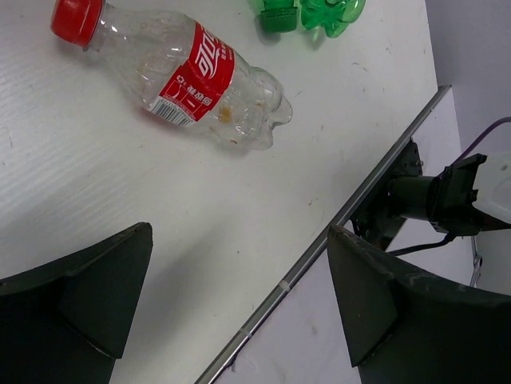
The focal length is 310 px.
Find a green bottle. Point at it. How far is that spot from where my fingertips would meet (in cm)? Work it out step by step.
Where the fingertips would meet: pixel (238, 230), depth ≈ 14.9 cm
Green bottle: pixel (279, 16), depth ≈ 26.6 cm
Ahead = object depth - fingertip depth = 26.6 - 14.9 = 11.7 cm
Right of the fingertips ≈ 3.1 cm
Down from the fingertips ≈ -16.9 cm
Straight-line distance = √(ahead² + right² + down²) = √(11.7² + 3.1² + (-16.9)²) = 20.8 cm
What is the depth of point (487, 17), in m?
0.49
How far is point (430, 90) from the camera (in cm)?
54.1
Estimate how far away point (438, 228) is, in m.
0.39
